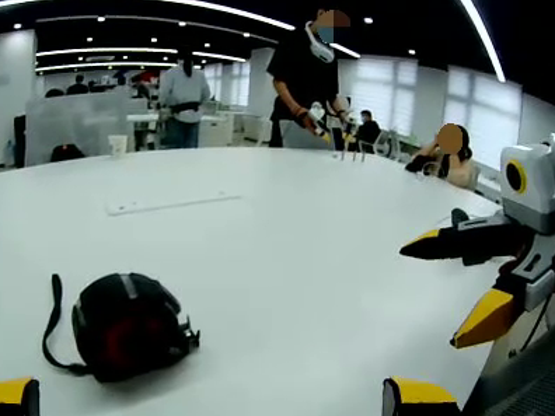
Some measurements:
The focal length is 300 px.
### Could you estimate how far pixel (x=164, y=139) is from the camera? A rough figure will do. Tell me briefly.
2.9 meters.

### Could you estimate how far pixel (x=463, y=196) is from the camera? A rough figure will do. Tell me briefly.
1.3 meters.

### Could you estimate how far pixel (x=402, y=114) is from the camera? A rough figure will do. Tell me briefly.
5.4 meters.

